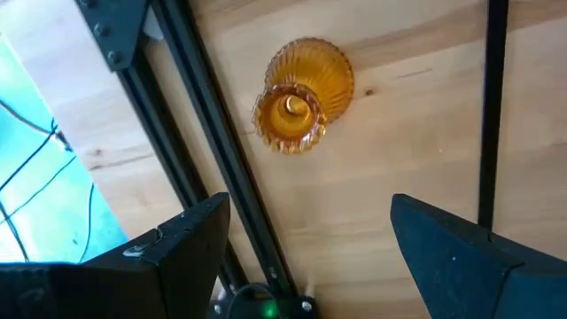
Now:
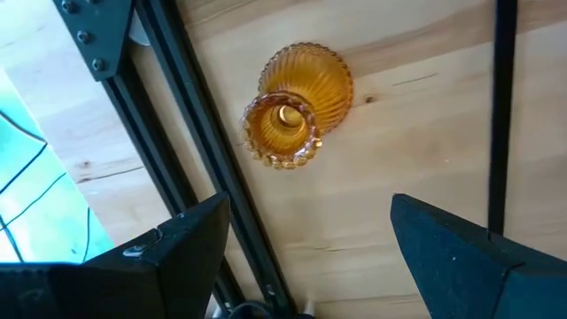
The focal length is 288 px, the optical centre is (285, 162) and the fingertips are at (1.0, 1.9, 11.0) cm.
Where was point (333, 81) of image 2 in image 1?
[336, 74]
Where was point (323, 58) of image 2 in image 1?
[327, 52]
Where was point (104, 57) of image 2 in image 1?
[119, 49]
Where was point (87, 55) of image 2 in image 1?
[103, 47]
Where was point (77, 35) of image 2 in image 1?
[95, 28]
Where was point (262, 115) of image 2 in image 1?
[272, 104]
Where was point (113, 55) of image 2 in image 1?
[128, 47]
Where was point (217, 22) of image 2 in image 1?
[226, 18]
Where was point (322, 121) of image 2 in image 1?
[326, 110]
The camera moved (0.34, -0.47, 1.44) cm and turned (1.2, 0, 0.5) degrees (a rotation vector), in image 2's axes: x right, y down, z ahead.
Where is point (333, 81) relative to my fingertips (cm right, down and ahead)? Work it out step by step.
In image 1: (336, 74)
Lens distortion: small
With the camera's turn undone = (336, 74) rotated by (-1.2, 0, -0.5) degrees = (335, 80)
Disparity in x = 335 - 333 = 2 px, too small to triangulate
Depth by eye: about 17.6 cm
Right of the camera = (x - centre x) * depth / focal length = (333 - 285) * 17.6 / 288 = 2.9 cm
Down from the camera = (y - centre y) * depth / focal length = (81 - 162) * 17.6 / 288 = -5.0 cm
Offset = (right, down, depth) - fingertips = (2.9, -5.0, 17.6) - (1.0, 1.9, 11.0) = (1.9, -6.9, 6.6) cm
Between the fingers? no
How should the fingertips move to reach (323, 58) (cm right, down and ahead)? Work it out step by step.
In image 1: (327, 52)
Lens distortion: small
With the camera's turn undone = (327, 52) rotated by (-1.2, 0, -0.5) degrees = (326, 58)
Disparity in x = 326 - 323 = 3 px, too small to triangulate
Depth by eye: about 18.3 cm
Right of the camera = (x - centre x) * depth / focal length = (323 - 285) * 18.3 / 288 = 2.4 cm
Down from the camera = (y - centre y) * depth / focal length = (58 - 162) * 18.3 / 288 = -6.6 cm
Offset = (right, down, depth) - fingertips = (2.4, -6.6, 18.3) - (1.0, 1.9, 11.0) = (1.4, -8.5, 7.3) cm
Between the fingers? no
